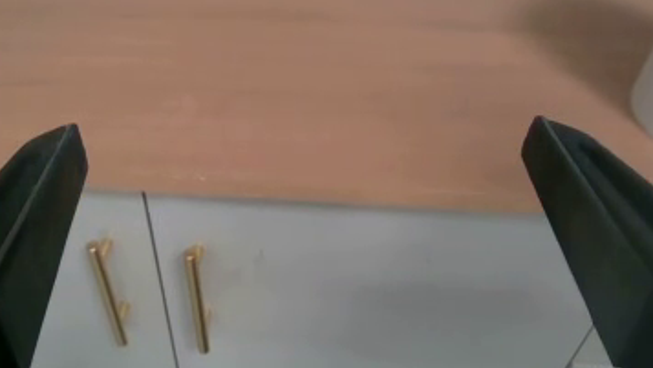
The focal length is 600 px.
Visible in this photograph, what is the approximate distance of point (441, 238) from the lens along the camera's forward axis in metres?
0.47

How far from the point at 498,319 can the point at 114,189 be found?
1.165 feet

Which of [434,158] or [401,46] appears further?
[401,46]

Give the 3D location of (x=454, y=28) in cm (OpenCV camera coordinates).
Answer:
(12.4, -15.4, 59.8)

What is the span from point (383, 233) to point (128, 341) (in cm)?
30.6

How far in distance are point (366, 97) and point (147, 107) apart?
18.1 centimetres

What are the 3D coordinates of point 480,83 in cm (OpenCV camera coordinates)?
(13.0, -8.7, 52.8)

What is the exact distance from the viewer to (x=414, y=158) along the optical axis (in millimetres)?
447

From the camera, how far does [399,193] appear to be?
422mm

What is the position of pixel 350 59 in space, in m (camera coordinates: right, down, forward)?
(0.020, -0.113, 0.543)

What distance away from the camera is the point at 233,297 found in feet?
1.74

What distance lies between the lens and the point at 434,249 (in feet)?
1.56

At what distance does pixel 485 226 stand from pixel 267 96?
19.9cm

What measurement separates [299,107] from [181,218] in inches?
5.13

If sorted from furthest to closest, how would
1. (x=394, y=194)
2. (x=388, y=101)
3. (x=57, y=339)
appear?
(x=57, y=339), (x=388, y=101), (x=394, y=194)

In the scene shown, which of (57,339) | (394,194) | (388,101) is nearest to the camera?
(394,194)

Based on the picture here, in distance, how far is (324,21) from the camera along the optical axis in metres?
0.59

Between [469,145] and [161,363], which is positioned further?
[161,363]

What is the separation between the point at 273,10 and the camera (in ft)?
1.98

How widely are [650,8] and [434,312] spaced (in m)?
0.40

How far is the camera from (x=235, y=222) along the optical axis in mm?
451

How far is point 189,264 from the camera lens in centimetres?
47.1

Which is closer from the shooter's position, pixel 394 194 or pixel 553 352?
pixel 394 194
